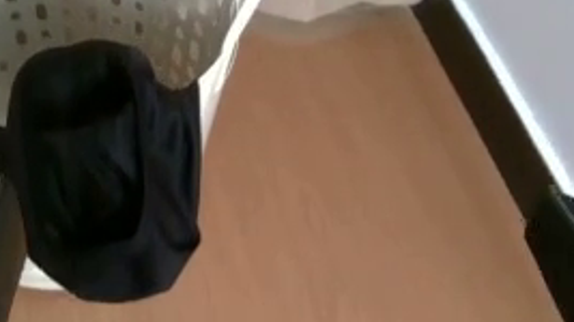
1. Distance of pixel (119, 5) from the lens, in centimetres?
The camera is 88.2 cm from pixel (119, 5).
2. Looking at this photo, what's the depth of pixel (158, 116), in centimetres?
I'd say 54.7 cm.
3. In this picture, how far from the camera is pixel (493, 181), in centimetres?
It's 102.3 cm away.
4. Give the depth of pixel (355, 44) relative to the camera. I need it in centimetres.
Approximately 116.4 cm.
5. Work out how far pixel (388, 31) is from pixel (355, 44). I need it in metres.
Somewhere around 0.064 m.
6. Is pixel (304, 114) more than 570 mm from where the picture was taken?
Yep
